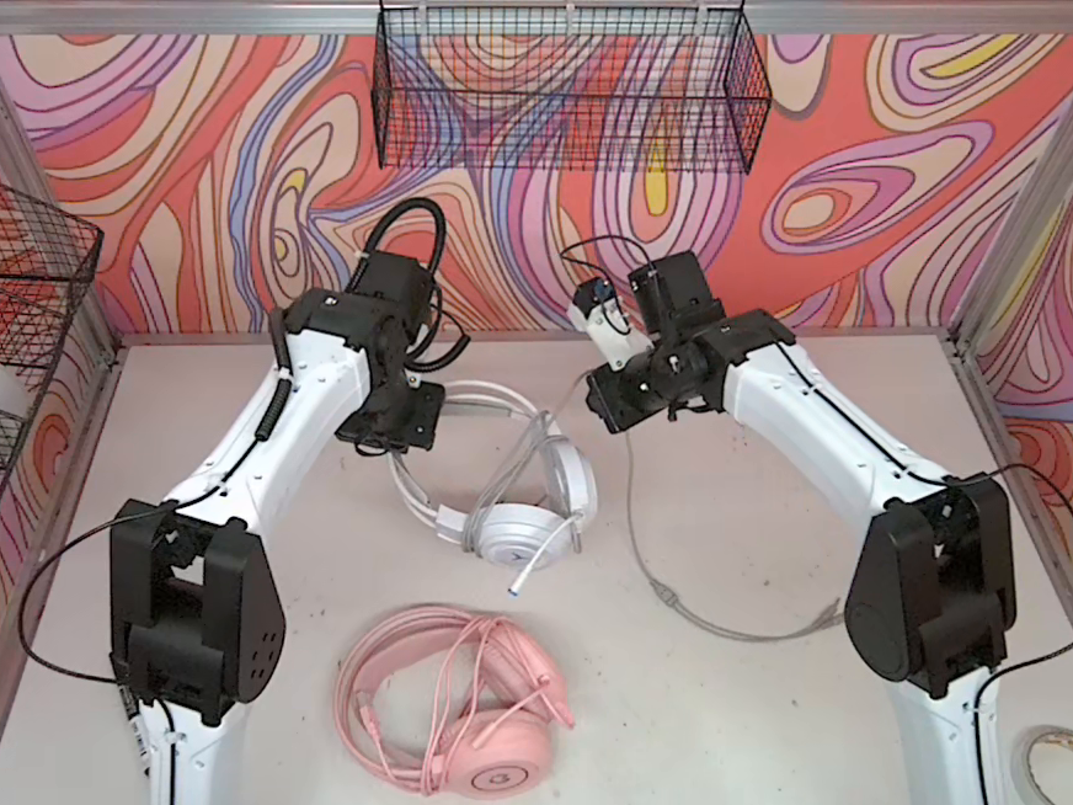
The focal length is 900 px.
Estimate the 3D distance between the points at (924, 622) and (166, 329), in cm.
104.6
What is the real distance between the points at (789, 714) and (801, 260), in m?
0.60
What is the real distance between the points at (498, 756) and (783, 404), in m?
0.39
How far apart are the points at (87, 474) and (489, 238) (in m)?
0.58
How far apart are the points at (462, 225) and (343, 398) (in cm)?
56.3
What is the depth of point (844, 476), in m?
0.62
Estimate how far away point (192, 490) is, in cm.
56.0
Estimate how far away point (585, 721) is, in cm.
90.0
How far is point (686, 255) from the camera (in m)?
0.79
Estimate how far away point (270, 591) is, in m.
0.57
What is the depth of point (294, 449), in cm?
59.9
